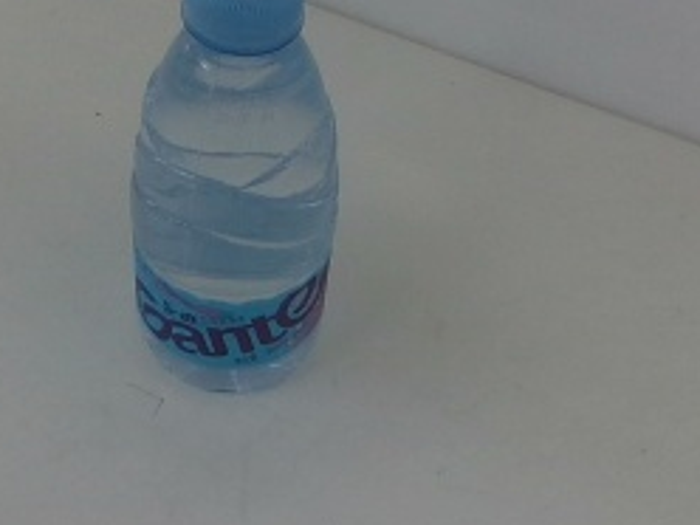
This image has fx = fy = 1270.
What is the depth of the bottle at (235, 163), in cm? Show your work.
Actual span ≈ 5.9 cm
Endpoints: (136, 163), (334, 163)
Span in the image = 334 - 136 = 198 px
Distance from the camera = focal length × actual span / span in the image = 1270 × 5.9 / 198 = 37.8 cm
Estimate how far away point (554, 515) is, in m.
0.430
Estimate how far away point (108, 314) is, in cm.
46.1
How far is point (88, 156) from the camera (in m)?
0.506
